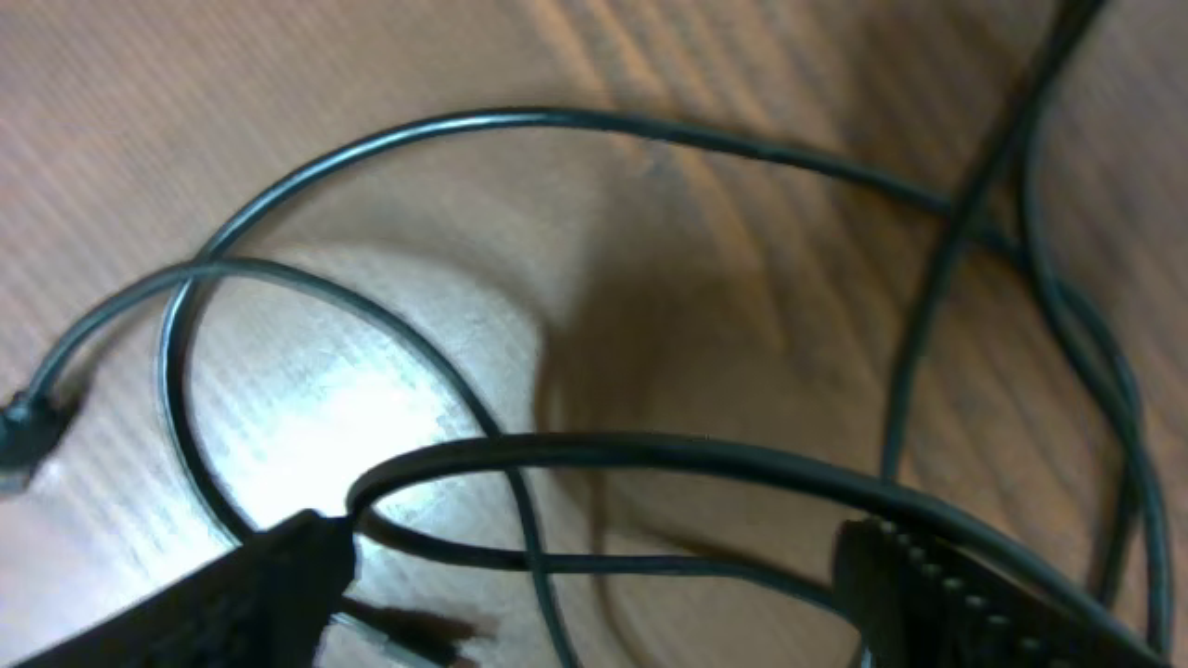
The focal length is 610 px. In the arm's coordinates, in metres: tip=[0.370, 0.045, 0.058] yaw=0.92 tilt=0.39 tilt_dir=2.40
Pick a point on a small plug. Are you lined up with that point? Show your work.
Small plug: at (34, 420)
Spot straight below the gripper: (586, 441)
Offset right in the image: about -0.148 m
Offset up in the image: about 0.005 m
Image right, in the arm's axes = (cos(yaw), sin(yaw)) = (cos(0.92), sin(0.92)) = (0.606, 0.796)
Image up, in the arm's axes = (-sin(yaw), cos(yaw)) = (-0.796, 0.606)
Move = offset right * image right + offset up * image up = -0.148 * (0.606, 0.796) + 0.005 * (-0.796, 0.606) = (-0.094, -0.115) m
Goal = tip + move = (0.370, 0.045) + (-0.094, -0.115) = (0.276, -0.070) m
Distance to move = sqrt((-0.094)^2 + (-0.115)^2) = 0.149 m
Lined up (within 0.02 m)? 0.149 >= 0.02, so no
